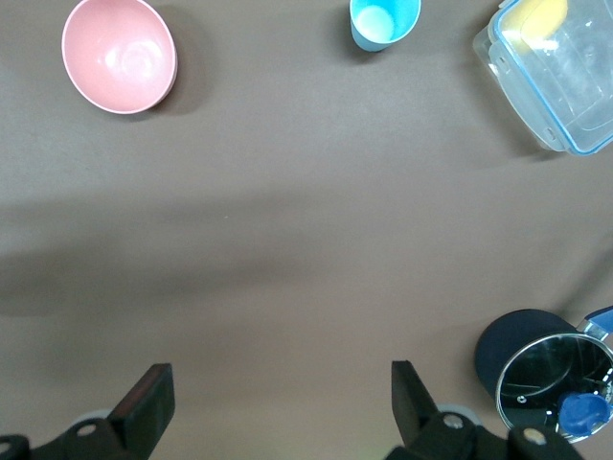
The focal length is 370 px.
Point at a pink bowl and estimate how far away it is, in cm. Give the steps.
Position in the image: (118, 45)
Edge pixels: (63, 57), (175, 57)
Apparent size = 175 - 63 = 112 px
True size ≈ 13.3 cm
Distance from the camera = focal length * true size / apparent size = 370 * 13.3 / 112 = 43.9 cm
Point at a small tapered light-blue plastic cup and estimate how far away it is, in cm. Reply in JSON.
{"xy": [381, 23], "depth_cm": 47.5}
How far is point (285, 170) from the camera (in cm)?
52.4
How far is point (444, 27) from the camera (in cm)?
48.0
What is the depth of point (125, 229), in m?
0.548
